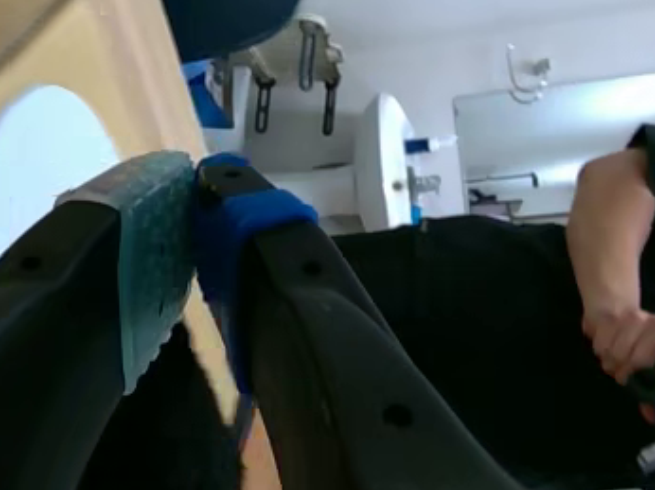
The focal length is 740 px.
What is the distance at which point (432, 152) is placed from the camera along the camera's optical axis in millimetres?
2719

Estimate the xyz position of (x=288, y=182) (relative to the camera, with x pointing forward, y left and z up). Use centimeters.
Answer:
(250.1, 13.3, 21.4)

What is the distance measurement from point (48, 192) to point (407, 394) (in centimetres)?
12.9

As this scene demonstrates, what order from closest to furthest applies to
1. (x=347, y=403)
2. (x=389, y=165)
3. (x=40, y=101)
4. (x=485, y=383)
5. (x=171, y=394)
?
1. (x=347, y=403)
2. (x=40, y=101)
3. (x=171, y=394)
4. (x=485, y=383)
5. (x=389, y=165)

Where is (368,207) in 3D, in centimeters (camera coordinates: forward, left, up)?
(233.6, -12.3, 12.2)

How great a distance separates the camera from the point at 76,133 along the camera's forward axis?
18.7cm

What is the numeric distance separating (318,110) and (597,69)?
99.7 cm

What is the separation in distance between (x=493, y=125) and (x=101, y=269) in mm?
2796

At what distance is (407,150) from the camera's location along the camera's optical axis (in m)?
2.660

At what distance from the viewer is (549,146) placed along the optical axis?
9.092ft

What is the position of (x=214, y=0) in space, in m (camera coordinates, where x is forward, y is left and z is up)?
(0.678, 0.107, 0.231)

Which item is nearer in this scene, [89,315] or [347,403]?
[347,403]

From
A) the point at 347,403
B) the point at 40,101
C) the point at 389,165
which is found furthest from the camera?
the point at 389,165

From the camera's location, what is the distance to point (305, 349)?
0.260 feet

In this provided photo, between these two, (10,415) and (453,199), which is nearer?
(10,415)

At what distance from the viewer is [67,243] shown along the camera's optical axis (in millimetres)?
91

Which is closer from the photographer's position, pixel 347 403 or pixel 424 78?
pixel 347 403

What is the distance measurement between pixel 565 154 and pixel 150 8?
248.1 cm

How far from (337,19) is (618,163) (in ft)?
5.545

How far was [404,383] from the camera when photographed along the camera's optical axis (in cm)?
7.5

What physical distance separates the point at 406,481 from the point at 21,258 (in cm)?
5.3

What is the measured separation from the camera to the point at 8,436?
75mm

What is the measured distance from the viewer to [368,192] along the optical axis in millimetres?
2336
